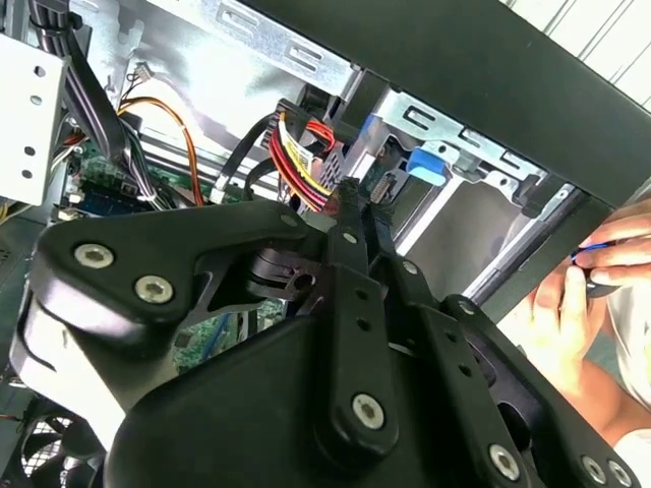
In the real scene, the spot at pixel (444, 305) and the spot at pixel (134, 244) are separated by 0.08 m, point to point.
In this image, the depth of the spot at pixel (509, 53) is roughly 0.13 m.
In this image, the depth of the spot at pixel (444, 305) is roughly 0.12 m.
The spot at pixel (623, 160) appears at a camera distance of 0.16 m.
